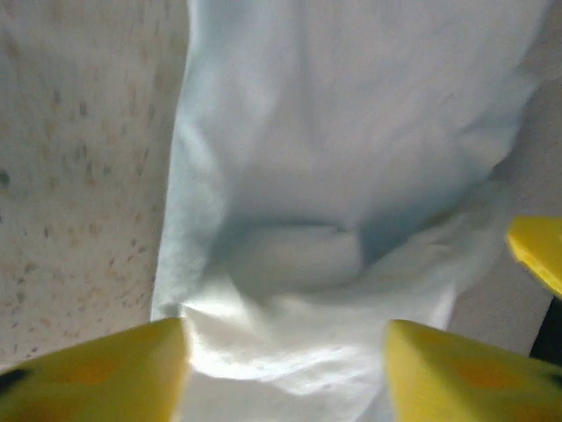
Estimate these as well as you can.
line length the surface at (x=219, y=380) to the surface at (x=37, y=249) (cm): 9.8
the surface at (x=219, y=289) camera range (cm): 14.6
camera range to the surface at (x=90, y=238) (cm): 11.6
